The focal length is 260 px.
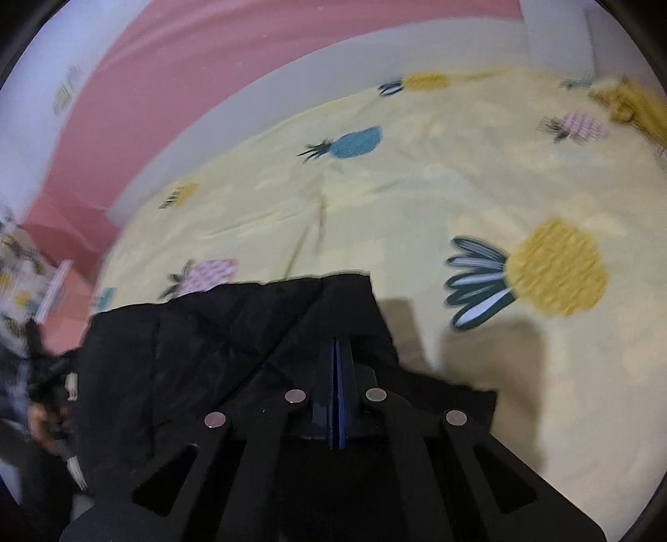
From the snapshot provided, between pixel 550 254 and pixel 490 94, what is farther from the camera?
pixel 490 94

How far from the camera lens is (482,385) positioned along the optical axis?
0.519 ft

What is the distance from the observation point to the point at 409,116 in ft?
1.380

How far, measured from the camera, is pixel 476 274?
0.700ft

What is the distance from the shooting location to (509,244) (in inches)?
8.33

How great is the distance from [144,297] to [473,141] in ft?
2.312

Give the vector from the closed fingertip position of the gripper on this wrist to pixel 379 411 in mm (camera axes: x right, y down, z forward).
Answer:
(14, 4, -58)

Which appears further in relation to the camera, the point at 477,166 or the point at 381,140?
the point at 381,140

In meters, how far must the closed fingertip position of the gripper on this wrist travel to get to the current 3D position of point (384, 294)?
0.131

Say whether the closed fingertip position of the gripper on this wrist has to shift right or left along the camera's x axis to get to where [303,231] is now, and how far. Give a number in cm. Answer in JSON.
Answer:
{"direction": "left", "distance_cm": 4.0}

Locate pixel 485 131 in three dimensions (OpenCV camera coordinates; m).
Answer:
(0.264, -0.252, 0.326)

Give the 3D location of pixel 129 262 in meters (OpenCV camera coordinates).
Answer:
(-0.620, -0.054, 0.612)

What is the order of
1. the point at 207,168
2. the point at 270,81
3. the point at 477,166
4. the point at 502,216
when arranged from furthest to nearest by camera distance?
the point at 207,168, the point at 270,81, the point at 477,166, the point at 502,216

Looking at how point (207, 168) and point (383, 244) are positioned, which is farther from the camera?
point (207, 168)

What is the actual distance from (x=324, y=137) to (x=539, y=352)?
0.530 meters

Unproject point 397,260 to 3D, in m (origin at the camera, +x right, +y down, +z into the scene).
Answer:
(0.070, -0.021, 0.264)

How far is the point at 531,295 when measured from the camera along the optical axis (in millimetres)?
174

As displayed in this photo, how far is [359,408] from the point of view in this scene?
0.077m

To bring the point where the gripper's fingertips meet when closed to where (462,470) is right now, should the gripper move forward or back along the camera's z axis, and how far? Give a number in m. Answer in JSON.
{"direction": "back", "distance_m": 0.085}

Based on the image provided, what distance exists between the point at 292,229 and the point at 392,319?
8.10 inches

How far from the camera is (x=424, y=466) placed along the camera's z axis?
0.047 m

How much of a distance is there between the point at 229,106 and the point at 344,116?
1.109 feet

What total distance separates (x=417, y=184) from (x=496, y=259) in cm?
15.3

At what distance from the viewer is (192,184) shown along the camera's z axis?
26.88 inches

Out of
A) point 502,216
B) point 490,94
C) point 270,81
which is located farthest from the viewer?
point 270,81

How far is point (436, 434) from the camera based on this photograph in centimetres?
6.1

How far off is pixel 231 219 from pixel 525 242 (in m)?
0.473
